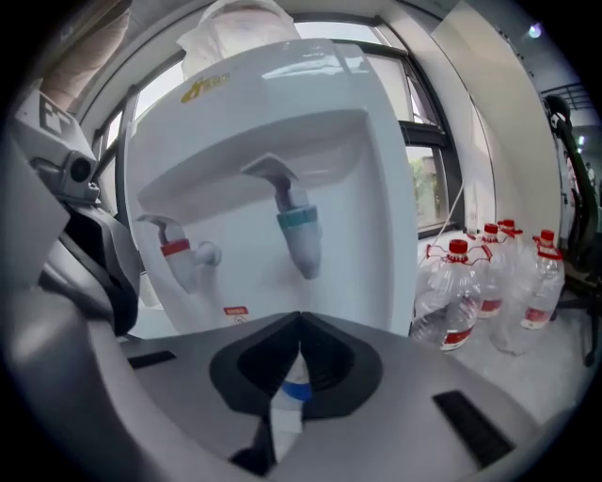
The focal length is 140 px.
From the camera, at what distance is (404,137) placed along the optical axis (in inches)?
24.54

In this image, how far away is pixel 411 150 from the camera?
776 millimetres

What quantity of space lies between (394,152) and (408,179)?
0.083ft

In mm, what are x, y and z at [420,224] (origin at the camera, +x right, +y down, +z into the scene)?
(882, -127, 877)

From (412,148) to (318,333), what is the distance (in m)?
1.28

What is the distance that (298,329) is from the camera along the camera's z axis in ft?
0.33

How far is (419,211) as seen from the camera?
91.6cm

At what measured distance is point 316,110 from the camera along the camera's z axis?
3.23 inches

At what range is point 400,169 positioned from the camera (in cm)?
9.8

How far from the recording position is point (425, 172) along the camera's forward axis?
0.83 m

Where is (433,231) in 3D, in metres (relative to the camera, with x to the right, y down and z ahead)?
(0.867, -0.069, 0.747)

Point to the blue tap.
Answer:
(302,232)

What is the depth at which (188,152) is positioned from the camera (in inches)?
3.60
